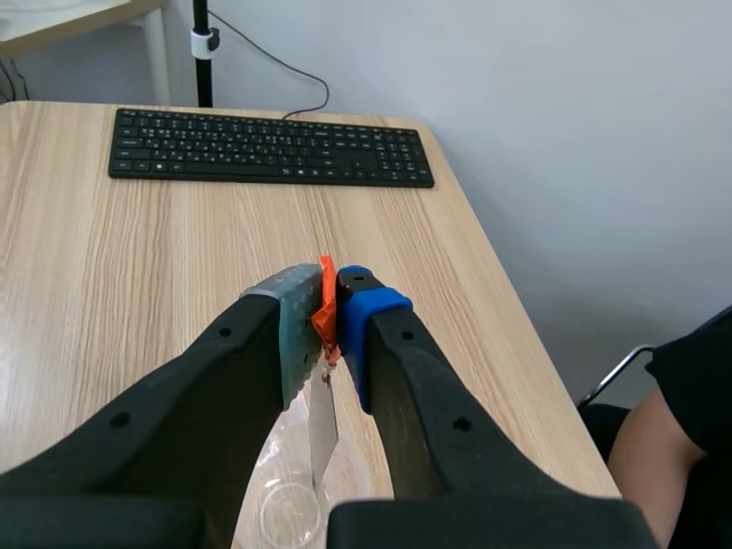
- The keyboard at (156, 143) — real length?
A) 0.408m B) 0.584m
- A
